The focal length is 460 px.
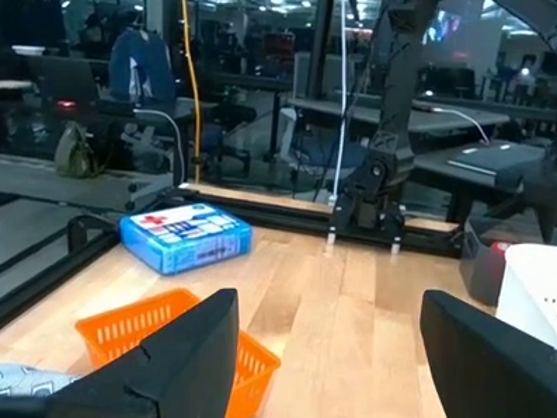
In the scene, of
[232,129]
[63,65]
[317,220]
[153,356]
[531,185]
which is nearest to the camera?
[153,356]

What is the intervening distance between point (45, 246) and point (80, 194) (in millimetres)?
840

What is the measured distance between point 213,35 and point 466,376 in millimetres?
3613

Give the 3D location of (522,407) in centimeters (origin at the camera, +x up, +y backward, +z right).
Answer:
(-3.0, -6.5, 3.6)

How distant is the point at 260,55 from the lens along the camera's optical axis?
134.11 inches

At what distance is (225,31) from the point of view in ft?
11.14

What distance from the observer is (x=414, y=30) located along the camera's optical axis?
2.182 feet

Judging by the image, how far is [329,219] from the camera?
884 mm

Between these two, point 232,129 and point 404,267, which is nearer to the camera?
point 404,267

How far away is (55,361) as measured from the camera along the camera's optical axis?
0.47m

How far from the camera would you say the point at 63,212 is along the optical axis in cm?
296.5

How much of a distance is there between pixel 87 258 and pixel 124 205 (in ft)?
8.29

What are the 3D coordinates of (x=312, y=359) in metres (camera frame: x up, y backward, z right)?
(-0.169, -0.500, 0.038)

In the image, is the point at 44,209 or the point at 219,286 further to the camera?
the point at 44,209

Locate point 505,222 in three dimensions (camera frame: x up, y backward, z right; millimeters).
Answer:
(-22, -737, 373)

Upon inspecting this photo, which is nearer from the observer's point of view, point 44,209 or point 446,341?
point 446,341

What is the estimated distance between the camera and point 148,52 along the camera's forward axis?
9.521 ft

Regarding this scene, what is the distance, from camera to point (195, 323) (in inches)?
3.27

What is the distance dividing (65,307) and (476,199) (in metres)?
0.94

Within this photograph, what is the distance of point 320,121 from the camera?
1.45 metres

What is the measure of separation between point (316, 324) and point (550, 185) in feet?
1.18

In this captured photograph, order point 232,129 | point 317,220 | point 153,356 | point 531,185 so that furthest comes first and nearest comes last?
point 232,129 > point 317,220 > point 531,185 > point 153,356

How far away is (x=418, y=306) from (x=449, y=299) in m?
0.57
